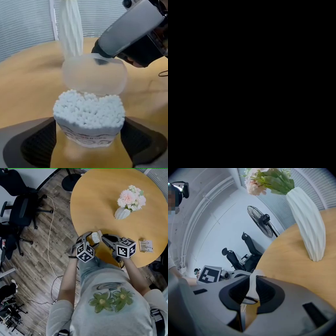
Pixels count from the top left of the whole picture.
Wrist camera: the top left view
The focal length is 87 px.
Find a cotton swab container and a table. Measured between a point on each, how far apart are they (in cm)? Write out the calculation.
Cotton swab container: at (90, 120), depth ≈ 6.3 cm
Table: at (10, 93), depth ≈ 18.8 cm
Difference in the image plane ≈ 22.3 cm
Depth difference = 18.8 − 6.3 = 12.5 cm
Total distance = √(difference in the image plane² + depth difference²) = √(22.3² + 12.5²) = 25.6 cm
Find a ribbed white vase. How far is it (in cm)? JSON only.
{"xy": [70, 31], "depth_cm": 21.9}
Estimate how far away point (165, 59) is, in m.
0.348
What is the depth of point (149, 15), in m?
0.064
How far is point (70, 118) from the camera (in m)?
0.065
